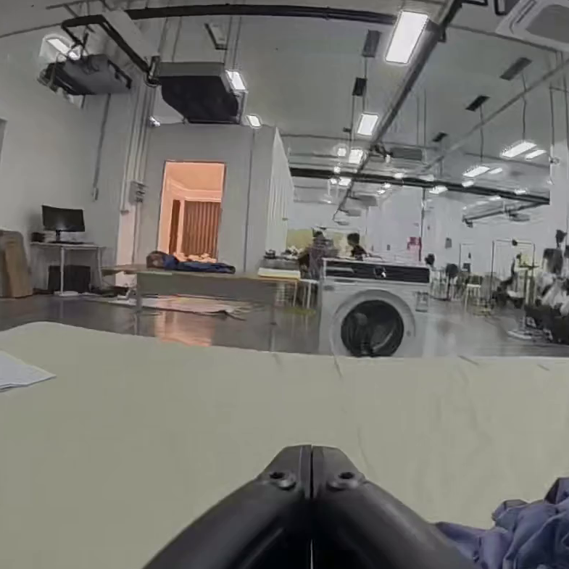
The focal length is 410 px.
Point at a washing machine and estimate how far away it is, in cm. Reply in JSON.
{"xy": [371, 304], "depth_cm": 227.5}
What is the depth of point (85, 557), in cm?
28.2
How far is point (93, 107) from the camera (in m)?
6.088
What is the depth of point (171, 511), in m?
0.389
